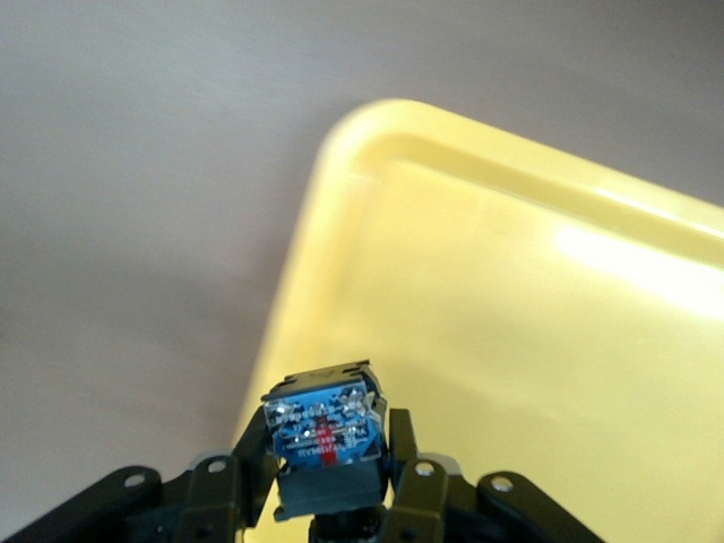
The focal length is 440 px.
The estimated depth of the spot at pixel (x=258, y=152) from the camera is 223 mm.
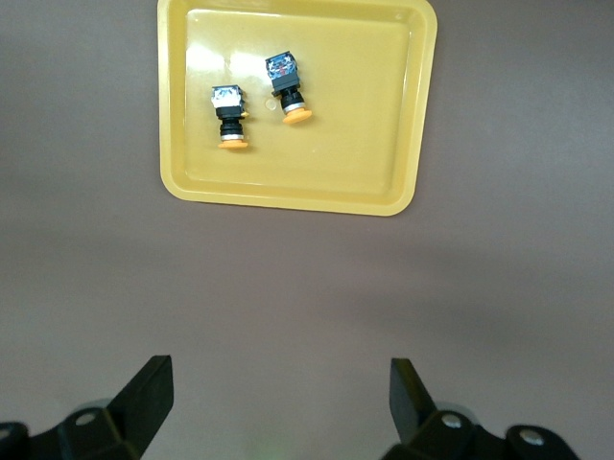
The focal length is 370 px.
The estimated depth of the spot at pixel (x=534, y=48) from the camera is 460 mm.
